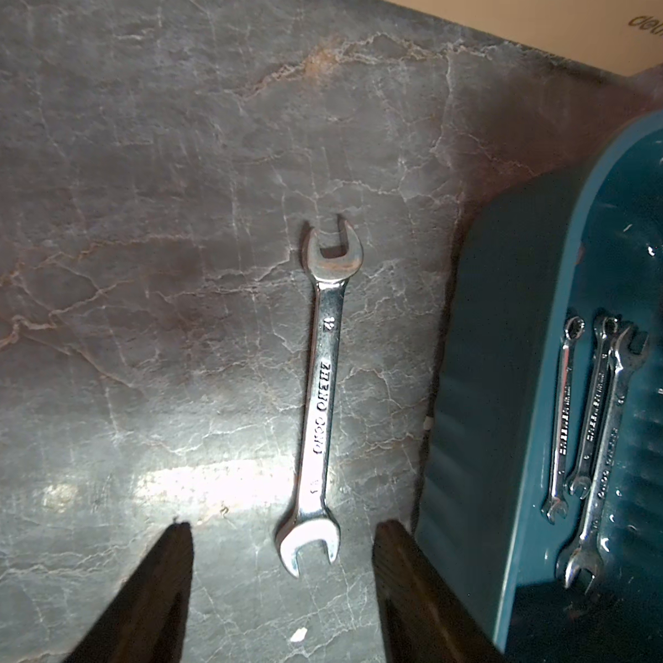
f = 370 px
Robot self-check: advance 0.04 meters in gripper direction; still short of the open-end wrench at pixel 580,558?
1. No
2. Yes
2
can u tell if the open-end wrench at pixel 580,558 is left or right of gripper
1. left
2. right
2
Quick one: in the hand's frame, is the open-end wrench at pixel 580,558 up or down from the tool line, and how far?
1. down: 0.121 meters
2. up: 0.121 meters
1
